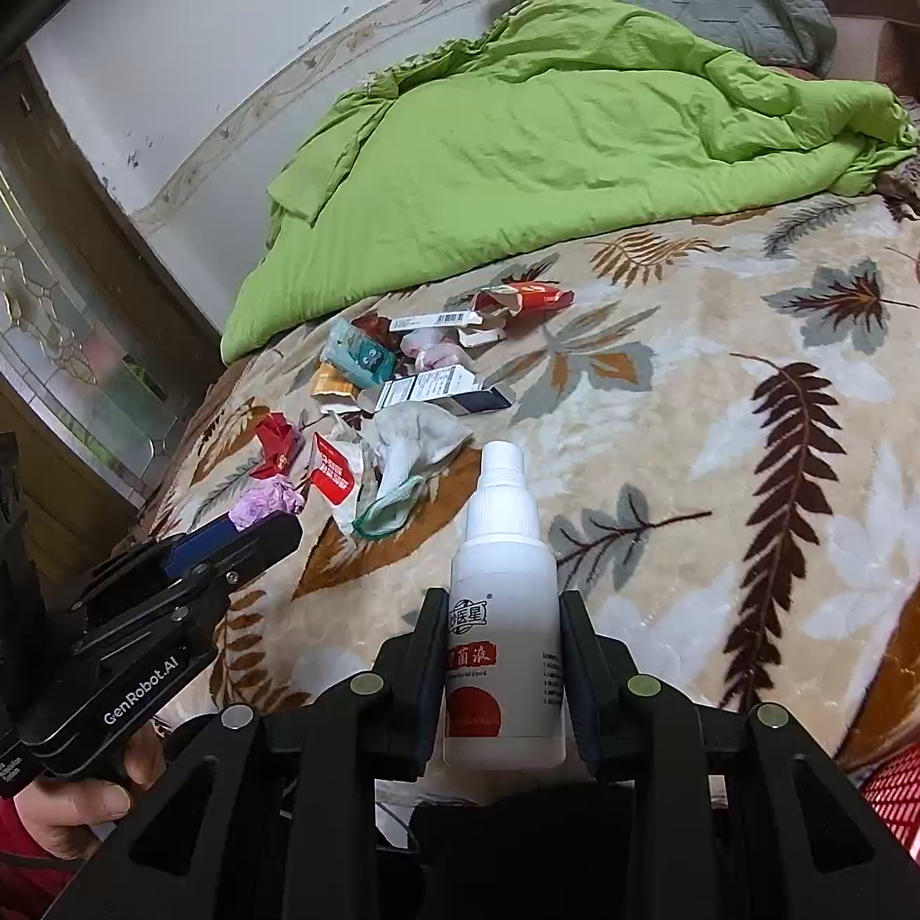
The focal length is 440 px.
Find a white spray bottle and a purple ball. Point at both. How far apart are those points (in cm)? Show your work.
White spray bottle: pixel (503, 566), depth ~ 12.1 cm
Purple ball: pixel (267, 502), depth ~ 17.7 cm
Gap in the image plane ~ 10.7 cm
Depth gap = 17.7 - 12.1 = 5.6 cm
Total distance = sqrt(gap in the image plane**2 + depth gap**2) = sqrt(10.7**2 + 5.6**2) = 12.1 cm
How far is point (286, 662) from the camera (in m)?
0.258
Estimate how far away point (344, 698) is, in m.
0.073
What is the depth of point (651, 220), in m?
0.444
